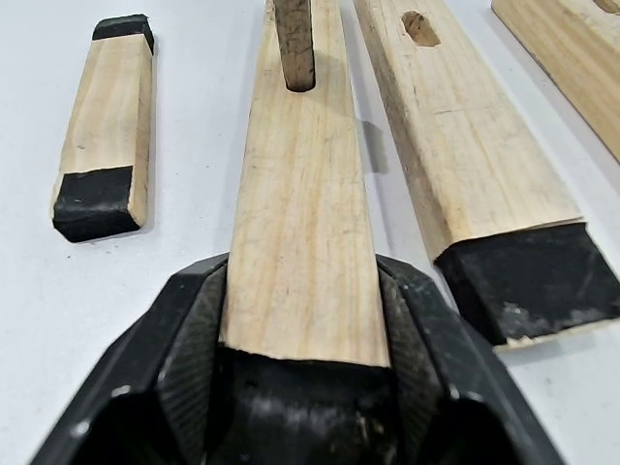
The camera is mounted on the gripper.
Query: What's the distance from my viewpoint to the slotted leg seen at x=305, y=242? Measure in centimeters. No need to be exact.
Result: 9 cm
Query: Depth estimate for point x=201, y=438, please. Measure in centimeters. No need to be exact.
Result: 7 cm
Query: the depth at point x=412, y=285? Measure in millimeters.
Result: 71 mm
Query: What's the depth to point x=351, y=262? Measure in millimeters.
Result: 83 mm
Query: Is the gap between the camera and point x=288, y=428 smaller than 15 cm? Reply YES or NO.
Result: YES
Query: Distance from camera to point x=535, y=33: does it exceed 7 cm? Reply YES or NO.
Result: YES
